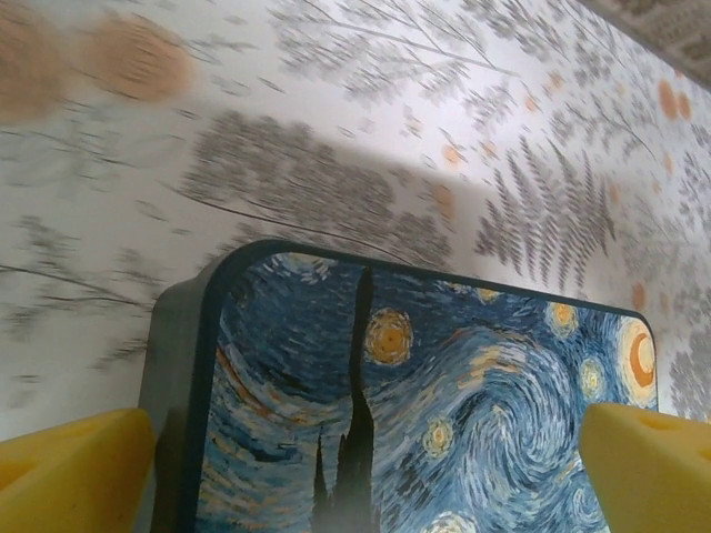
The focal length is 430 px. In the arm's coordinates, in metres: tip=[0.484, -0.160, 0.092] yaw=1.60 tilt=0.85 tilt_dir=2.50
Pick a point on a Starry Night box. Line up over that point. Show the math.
Starry Night box: at (329, 391)
Where the gripper would land: (367, 425)
Error right in the picture ≈ -0.011 m
Error up in the picture ≈ 0.007 m
Picture right, in the arm's axes = (cos(yaw), sin(yaw)) = (cos(1.60), sin(1.60)) = (-0.029, 1.000)
Picture up, in the arm's axes = (-sin(yaw), cos(yaw)) = (-1.000, -0.029)
Move = error right × picture right + error up × picture up = -0.011 × (-0.029, 1.000) + 0.007 × (-1.000, -0.029) = (-0.007, -0.011) m
New position = tip + move = (0.484, -0.160) + (-0.007, -0.011) = (0.477, -0.171) m
Distance to move = √((-0.007)² + (-0.011)²) = 0.013 m
Lined up before the move (within 0.02 m)? 0.013 < 0.02, so yes
